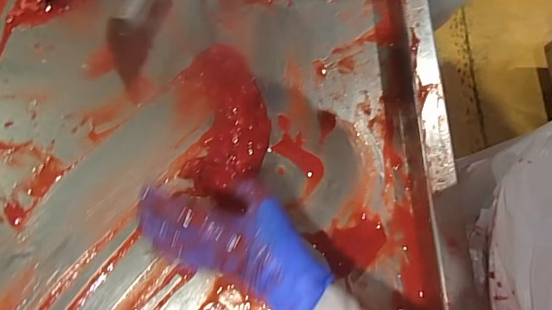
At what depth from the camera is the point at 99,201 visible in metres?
0.477

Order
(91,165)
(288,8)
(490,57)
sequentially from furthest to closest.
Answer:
(490,57) → (288,8) → (91,165)

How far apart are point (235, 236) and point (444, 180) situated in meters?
0.260

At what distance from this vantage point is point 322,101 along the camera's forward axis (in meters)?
0.516

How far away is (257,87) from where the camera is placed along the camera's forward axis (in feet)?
1.655

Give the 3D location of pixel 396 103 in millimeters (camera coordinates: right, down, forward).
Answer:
(165, -71, 517)

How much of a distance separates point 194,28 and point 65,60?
0.193m

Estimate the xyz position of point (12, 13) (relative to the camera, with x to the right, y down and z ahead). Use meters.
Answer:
(-0.391, -0.210, 0.537)

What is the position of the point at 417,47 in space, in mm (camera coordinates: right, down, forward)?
(186, -143, 497)

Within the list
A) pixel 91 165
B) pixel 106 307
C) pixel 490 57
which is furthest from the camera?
pixel 490 57

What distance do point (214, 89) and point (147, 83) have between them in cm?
9.5

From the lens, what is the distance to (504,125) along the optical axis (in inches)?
53.27

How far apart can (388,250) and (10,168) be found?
497 millimetres

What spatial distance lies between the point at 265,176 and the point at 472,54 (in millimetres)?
1282

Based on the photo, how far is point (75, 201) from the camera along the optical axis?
18.69 inches

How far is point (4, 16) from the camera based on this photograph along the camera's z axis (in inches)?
21.23

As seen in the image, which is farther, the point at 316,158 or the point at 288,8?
the point at 288,8

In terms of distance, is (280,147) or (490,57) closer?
(280,147)

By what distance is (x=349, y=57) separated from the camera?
1.743 ft

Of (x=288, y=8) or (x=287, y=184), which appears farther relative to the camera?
(x=288, y=8)

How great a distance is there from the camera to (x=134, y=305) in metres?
0.442

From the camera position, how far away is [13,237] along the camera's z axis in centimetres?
46.1

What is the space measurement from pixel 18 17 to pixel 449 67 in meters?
1.348
